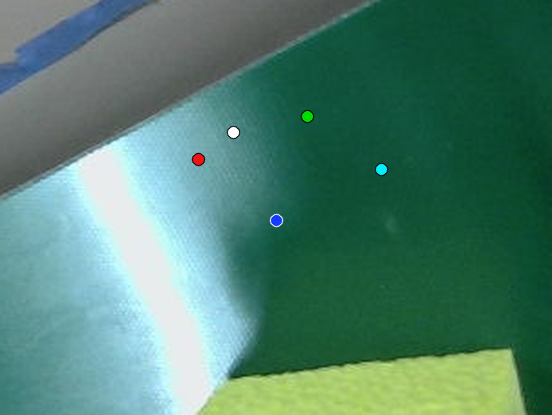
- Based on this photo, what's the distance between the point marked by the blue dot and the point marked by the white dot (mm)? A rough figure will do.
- ~20 millimetres
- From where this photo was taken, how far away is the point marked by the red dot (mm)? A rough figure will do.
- Close to 173 millimetres.
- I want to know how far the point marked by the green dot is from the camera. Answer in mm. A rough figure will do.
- The camera is 165 millimetres from the point marked by the green dot.
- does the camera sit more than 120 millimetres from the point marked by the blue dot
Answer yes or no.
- yes
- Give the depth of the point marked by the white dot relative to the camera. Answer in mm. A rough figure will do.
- Around 170 millimetres.
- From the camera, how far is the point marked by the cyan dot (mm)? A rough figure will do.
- It's roughly 163 millimetres from the lens.
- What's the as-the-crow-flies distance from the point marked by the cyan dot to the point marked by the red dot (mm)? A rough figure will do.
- Estimated: 38 millimetres.
